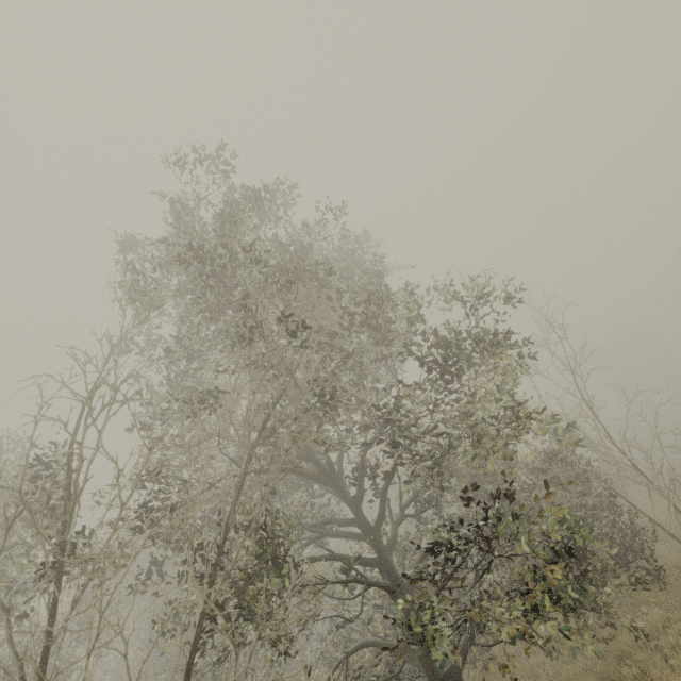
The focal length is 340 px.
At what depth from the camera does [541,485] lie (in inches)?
480

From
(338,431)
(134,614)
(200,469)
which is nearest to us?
(338,431)

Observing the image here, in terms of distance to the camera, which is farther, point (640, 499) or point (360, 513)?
point (640, 499)

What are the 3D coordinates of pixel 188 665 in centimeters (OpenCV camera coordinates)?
(-171, 366, 383)

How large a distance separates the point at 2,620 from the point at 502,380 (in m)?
13.5

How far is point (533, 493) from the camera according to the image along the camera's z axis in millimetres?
11867

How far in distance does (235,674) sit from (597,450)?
44.1ft

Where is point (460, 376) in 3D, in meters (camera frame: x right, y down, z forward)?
(2.53, 0.75, 7.19)

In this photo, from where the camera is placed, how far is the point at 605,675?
836cm

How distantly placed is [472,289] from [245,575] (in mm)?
7327

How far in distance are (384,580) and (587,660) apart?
6.98m

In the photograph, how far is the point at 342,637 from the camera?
45.6 ft

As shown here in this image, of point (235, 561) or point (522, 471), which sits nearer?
point (235, 561)

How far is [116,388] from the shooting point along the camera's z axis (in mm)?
4781

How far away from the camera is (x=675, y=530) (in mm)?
12625

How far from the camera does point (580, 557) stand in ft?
27.0

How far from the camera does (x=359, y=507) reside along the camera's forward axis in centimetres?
895

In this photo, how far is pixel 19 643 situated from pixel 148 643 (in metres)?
5.58

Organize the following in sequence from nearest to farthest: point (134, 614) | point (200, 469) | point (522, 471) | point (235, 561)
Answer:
point (235, 561), point (200, 469), point (522, 471), point (134, 614)

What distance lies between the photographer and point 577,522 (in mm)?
8203

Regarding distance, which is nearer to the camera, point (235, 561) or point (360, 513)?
point (235, 561)
